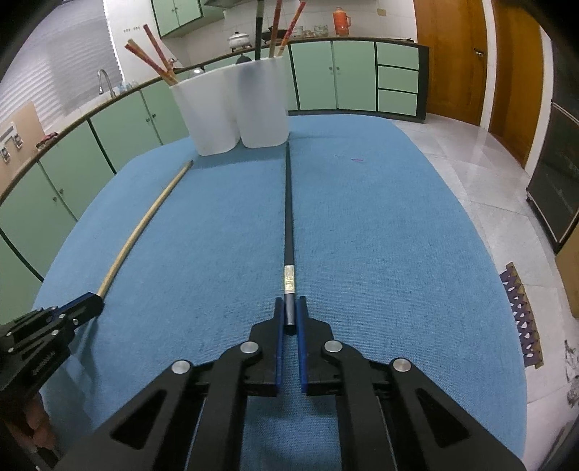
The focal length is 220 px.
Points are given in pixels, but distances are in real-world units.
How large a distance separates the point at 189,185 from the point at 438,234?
0.880 ft

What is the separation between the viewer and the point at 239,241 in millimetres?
170

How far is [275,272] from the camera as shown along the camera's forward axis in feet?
0.479

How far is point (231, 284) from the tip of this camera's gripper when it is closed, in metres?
0.044

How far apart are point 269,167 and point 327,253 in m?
0.139

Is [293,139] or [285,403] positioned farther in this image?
[293,139]

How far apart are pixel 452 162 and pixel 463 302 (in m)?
1.522

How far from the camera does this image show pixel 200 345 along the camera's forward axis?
118 millimetres

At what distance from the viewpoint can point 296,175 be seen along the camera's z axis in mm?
220

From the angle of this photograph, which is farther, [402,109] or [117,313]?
[402,109]

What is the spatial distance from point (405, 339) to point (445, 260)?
6.8 centimetres

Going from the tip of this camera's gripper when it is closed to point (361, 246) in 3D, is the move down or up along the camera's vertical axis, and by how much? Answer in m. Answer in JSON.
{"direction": "up", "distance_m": 0.037}

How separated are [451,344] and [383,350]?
0.044 metres

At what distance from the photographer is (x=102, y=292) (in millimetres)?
152

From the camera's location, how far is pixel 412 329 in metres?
0.106

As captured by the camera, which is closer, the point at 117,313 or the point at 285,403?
the point at 285,403

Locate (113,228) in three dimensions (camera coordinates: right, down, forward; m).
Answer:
(-0.233, -0.025, 0.226)

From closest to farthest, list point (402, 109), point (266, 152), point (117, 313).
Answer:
point (117, 313) → point (266, 152) → point (402, 109)

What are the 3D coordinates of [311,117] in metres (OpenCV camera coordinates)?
(0.038, -0.229, 0.347)

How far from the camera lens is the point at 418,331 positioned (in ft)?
0.340

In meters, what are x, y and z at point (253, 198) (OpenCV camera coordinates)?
(-0.034, -0.045, 0.205)

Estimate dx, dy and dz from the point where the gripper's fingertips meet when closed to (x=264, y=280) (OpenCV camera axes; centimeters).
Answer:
(-1.7, -1.4, 1.4)

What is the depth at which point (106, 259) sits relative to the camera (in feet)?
0.615

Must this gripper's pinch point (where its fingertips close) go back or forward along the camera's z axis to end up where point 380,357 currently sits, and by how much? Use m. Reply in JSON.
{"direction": "back", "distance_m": 0.029}

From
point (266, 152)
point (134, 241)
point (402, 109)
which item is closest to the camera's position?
point (134, 241)

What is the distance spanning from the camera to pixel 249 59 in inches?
7.32

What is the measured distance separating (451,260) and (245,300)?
0.479 feet
